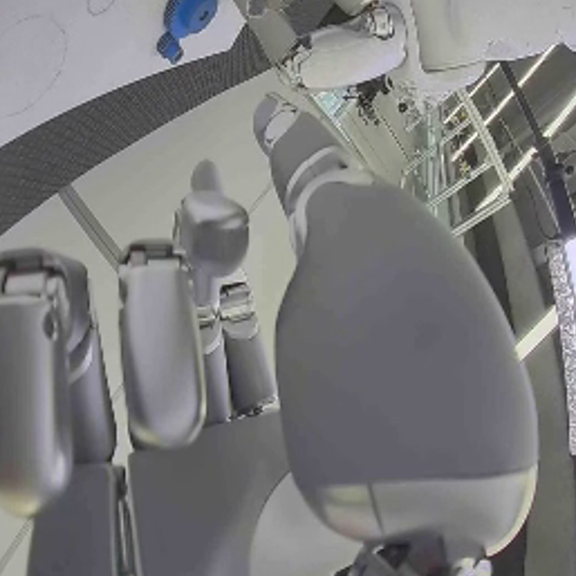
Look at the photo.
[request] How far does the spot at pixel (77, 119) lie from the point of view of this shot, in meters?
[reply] From the viewpoint of this photo, the spot at pixel (77, 119) is 0.216 meters away.
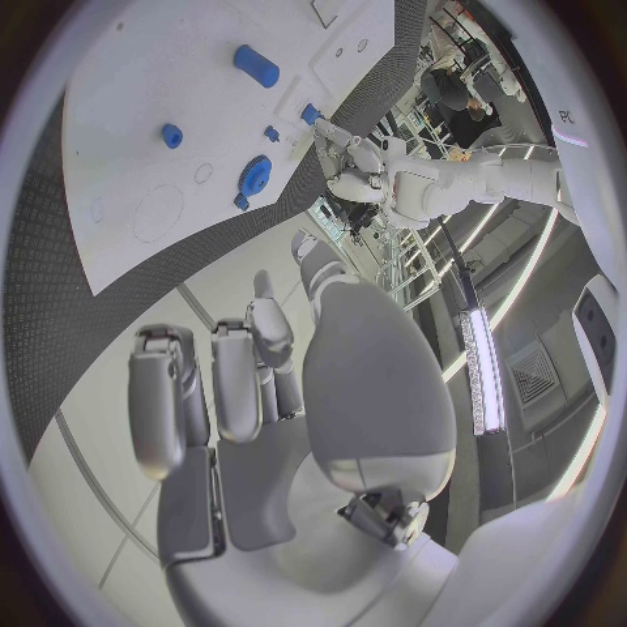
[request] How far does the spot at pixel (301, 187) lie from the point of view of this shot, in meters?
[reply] From the viewpoint of this photo, the spot at pixel (301, 187) is 0.476 meters away.
